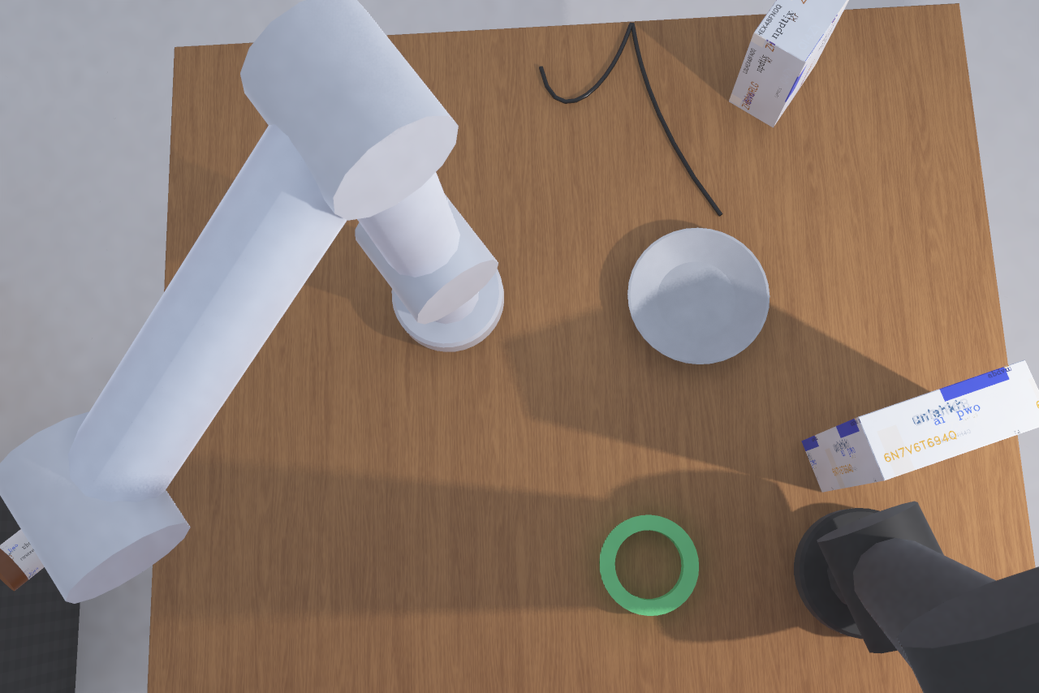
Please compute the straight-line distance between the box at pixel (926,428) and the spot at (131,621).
Measured in 3D, the distance from the box at pixel (926,428) to the spot at (131,621) is 169.8 cm.
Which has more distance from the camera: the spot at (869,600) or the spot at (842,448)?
When the spot at (842,448) and the spot at (869,600) are compared by camera distance, the farther is the spot at (842,448).
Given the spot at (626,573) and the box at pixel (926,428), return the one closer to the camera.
Looking at the spot at (626,573) and the box at pixel (926,428), the camera sits closer to the box at pixel (926,428).
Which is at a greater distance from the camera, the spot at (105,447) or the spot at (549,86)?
Of the spot at (105,447) and the spot at (549,86), the more distant from the viewpoint is the spot at (549,86).
